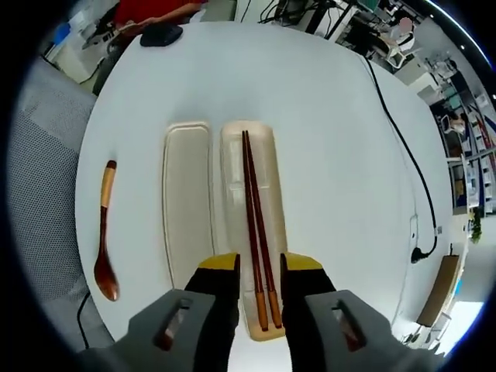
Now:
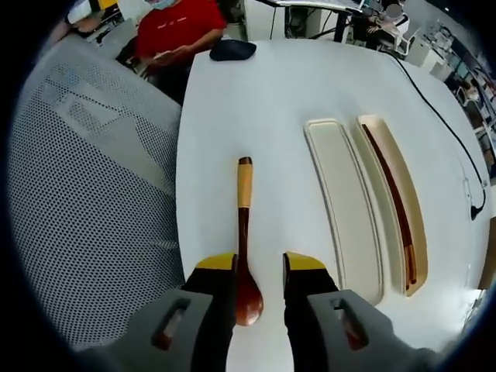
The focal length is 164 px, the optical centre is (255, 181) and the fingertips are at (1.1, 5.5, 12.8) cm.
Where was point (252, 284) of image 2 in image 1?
[108, 269]
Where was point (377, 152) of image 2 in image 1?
[248, 165]
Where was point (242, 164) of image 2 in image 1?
[108, 168]
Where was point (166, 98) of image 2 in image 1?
[86, 86]
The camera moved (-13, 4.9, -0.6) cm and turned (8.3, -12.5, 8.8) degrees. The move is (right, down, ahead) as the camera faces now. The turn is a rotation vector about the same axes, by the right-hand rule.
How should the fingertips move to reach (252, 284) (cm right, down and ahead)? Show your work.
In image 1: (108, 269)
Lens distortion: too large to triangulate
Depth ≈ 13.5 cm
Right of the camera ≈ -0.3 cm
Down from the camera ≈ 9.8 cm
From the fingertips = (right, down, depth) - fingertips = (-0.3, 9.8, 13.5) - (1.1, 5.5, 12.8) = (-1.4, 4.3, 0.7) cm
If I closed now, would that point be between the fingertips? no
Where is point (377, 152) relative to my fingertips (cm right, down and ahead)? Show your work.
In image 1: (248, 165)
Lens distortion: too large to triangulate
Depth ≈ 16.7 cm
Right of the camera ≈ 15.8 cm
Down from the camera ≈ -3.8 cm
From the fingertips = (right, down, depth) - fingertips = (15.8, -3.8, 16.7) - (1.1, 5.5, 12.8) = (14.7, -9.3, 3.9) cm
If I closed now, would that point be between the fingertips? no
